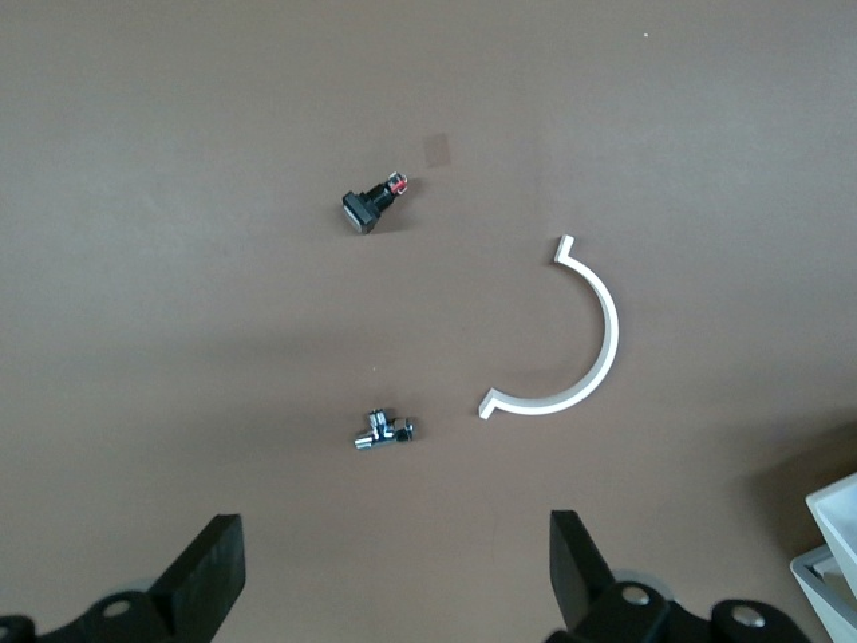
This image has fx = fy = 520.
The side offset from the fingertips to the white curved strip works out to 7.2 centimeters to the right.
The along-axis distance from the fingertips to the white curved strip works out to 34.7 centimeters.
